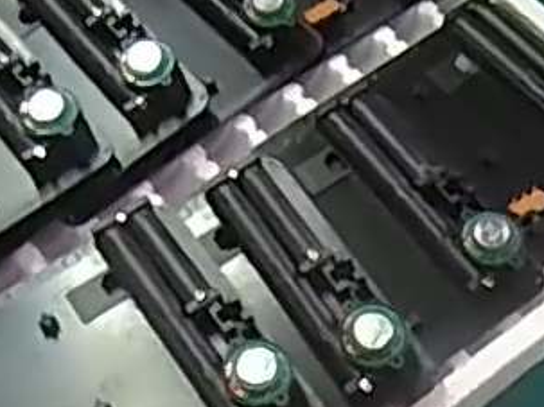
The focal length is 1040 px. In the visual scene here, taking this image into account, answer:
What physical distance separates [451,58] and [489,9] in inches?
1.03

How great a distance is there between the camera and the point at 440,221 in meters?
0.38

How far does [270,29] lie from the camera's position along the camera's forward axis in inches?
17.03

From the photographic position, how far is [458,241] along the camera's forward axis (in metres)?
0.38

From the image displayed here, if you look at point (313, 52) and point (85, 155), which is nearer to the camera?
point (85, 155)

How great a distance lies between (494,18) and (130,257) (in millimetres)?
187

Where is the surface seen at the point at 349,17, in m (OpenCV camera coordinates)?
(0.034, -0.082, 0.457)

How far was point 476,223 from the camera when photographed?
1.224 ft

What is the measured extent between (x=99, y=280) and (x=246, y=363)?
0.08 meters

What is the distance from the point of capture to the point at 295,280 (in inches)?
14.39

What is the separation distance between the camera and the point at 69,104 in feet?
1.29

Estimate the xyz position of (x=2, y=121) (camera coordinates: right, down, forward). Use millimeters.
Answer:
(-105, -32, 407)

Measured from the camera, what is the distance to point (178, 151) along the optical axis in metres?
0.42

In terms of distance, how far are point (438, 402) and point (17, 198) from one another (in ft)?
0.58

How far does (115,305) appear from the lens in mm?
377

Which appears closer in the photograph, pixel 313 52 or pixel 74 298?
pixel 74 298

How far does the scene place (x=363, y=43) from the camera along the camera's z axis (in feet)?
1.49

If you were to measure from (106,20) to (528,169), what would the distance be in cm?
18.2

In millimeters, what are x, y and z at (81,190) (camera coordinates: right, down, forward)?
(-73, -5, 403)

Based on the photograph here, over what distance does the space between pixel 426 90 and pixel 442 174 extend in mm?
48
